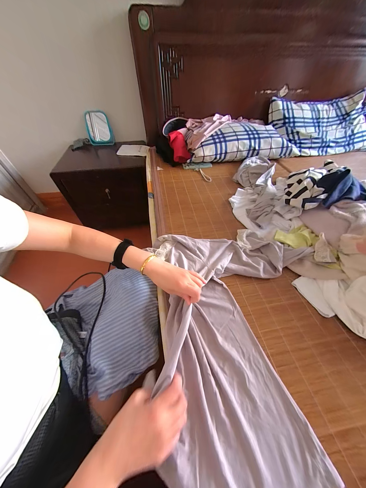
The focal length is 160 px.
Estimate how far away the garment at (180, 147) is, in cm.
87.2
